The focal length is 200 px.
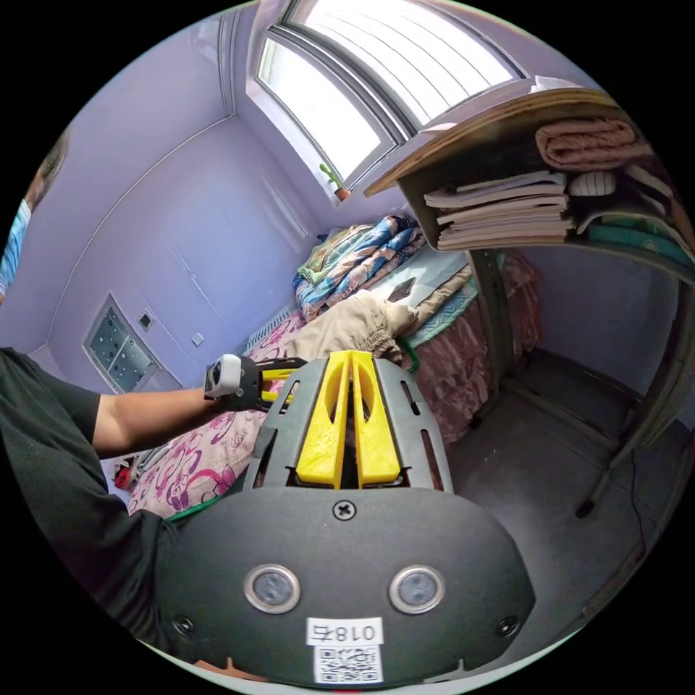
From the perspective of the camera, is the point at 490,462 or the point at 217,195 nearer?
the point at 490,462

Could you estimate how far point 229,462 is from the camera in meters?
0.490

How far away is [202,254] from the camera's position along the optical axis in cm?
156.2

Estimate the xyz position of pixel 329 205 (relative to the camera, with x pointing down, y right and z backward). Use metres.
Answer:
(-1.268, -0.179, -1.476)

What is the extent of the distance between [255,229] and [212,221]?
465 mm

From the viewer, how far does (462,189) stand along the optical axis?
257mm

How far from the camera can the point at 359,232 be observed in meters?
1.036

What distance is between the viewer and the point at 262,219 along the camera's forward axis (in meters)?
1.682

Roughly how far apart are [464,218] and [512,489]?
0.834 m

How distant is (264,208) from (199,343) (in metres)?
1.549

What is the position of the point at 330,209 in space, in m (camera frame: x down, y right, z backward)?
(-1.246, -0.168, -1.500)

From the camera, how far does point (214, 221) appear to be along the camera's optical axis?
4.925 feet

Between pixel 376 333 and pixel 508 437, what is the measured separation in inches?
27.85

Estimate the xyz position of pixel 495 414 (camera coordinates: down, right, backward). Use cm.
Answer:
(25.8, 62.9, -73.0)

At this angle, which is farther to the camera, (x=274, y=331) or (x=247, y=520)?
(x=274, y=331)

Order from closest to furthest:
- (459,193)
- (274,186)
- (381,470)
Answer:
(381,470) < (459,193) < (274,186)

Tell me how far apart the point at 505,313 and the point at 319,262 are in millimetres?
981

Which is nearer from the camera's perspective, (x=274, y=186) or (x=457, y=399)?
(x=457, y=399)

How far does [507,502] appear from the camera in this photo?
0.465 metres

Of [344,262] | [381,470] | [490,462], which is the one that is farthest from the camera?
[344,262]

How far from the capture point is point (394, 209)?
98.1 centimetres

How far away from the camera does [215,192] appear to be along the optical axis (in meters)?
1.388

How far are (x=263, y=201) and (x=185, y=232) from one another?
0.849m
